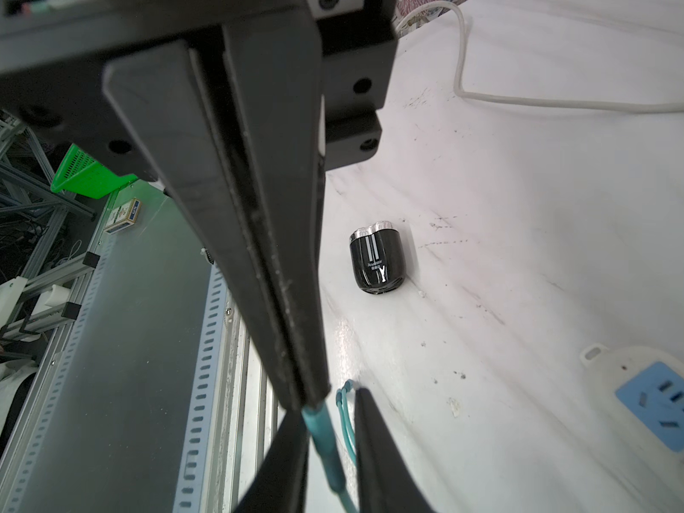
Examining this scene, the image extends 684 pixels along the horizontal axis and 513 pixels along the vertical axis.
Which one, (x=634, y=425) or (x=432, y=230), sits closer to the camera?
(x=634, y=425)

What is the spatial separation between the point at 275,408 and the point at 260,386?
3.2 centimetres

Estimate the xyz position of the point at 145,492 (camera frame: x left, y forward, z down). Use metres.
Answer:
(0.235, 0.342, 0.262)

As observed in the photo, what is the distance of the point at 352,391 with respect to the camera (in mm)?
286

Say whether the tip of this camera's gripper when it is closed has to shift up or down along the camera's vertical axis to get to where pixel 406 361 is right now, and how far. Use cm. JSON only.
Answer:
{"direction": "down", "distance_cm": 4.4}

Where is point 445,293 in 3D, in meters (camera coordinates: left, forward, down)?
(-0.100, 0.284, 0.032)

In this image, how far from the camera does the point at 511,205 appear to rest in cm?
28.9

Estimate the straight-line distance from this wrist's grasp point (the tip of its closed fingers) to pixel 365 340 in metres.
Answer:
0.208

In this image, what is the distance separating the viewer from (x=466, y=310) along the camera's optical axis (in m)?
0.270

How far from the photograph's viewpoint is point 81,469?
401mm

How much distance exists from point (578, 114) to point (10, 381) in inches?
44.28

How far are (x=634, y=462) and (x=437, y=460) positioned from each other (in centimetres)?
12.2

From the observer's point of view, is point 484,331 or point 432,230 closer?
point 484,331

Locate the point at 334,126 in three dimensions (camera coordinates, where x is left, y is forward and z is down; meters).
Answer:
(0.003, 0.104, -0.045)

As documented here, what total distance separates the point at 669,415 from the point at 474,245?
0.160 metres

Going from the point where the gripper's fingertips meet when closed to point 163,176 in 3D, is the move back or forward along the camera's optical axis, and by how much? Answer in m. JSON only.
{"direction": "back", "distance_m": 0.043}

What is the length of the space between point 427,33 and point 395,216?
1.031ft

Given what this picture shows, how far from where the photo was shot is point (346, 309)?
32.4 cm

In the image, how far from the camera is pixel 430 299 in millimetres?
288

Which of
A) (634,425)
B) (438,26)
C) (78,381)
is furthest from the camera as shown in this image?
(78,381)

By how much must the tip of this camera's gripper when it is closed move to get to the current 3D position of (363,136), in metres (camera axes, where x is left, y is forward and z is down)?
(-0.011, 0.007, -0.088)

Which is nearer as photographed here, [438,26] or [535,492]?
[535,492]

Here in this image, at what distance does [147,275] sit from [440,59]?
601mm

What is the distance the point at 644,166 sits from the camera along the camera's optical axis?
0.254 m

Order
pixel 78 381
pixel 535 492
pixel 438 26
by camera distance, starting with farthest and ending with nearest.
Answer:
pixel 78 381
pixel 438 26
pixel 535 492

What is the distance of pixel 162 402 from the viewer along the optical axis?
38.7 cm

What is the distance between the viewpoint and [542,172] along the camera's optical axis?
28.9cm
